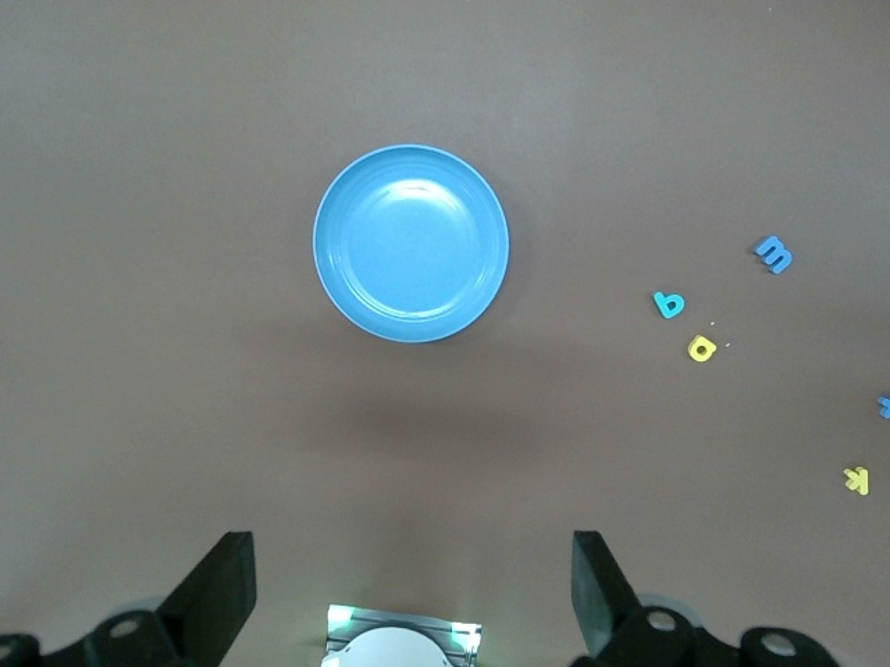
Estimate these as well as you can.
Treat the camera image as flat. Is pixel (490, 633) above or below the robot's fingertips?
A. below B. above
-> A
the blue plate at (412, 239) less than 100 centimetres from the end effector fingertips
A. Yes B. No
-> A
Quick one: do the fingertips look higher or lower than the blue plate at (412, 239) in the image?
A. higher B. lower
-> B
